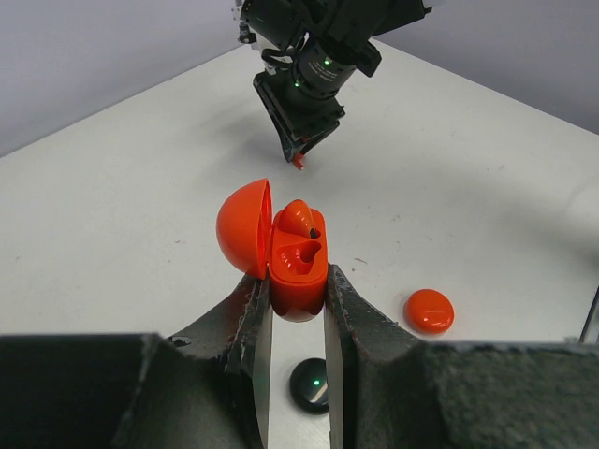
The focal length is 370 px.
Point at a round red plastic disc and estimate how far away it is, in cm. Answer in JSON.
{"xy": [429, 311], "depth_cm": 37.6}
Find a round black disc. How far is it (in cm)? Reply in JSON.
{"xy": [309, 387], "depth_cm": 32.5}
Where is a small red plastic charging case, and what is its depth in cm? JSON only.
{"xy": [287, 245], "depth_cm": 13.1}
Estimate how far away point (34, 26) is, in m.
0.47
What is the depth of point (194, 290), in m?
0.40
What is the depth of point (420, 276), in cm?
42.4
